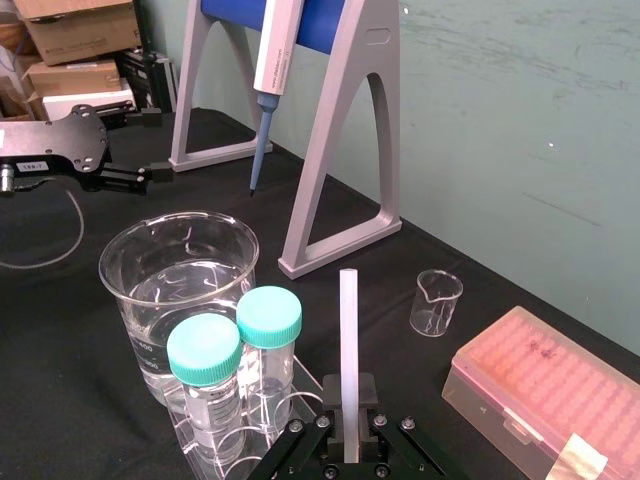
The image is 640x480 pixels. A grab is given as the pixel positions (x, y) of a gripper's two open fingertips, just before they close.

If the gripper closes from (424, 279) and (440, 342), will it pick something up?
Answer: Yes

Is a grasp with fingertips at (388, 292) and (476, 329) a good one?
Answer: Yes

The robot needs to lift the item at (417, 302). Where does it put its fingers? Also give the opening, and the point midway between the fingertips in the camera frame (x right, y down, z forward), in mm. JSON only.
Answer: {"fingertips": [[399, 297], [465, 319]], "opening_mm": 60, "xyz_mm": [98, 56, 357]}

